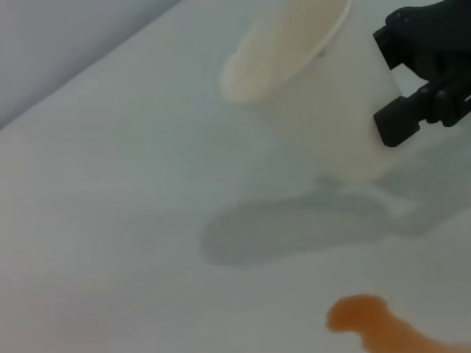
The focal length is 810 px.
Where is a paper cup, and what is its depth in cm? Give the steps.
Location: (313, 86)
Opposite edges: (262, 117), (384, 62)
Apparent span = √((384 - 262)² + (117 - 62)²) = 134 px
True span ≈ 6.8 cm
Depth = focal length × true span / apparent span = 810 × 6.8 / 134 = 41.1 cm
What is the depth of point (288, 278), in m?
0.406
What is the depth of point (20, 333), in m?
0.390
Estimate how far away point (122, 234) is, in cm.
46.4
